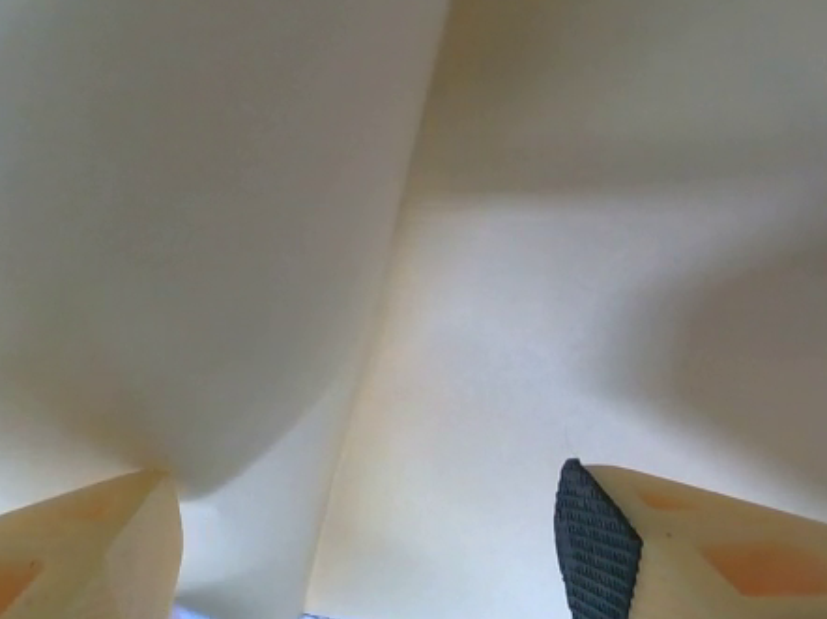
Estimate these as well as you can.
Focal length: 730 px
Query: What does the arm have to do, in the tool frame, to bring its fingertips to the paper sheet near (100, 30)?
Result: Left: 39 mm; up: 52 mm; forward: 38 mm.
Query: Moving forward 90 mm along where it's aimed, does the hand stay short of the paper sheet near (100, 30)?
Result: No.
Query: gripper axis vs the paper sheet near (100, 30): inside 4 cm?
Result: No.
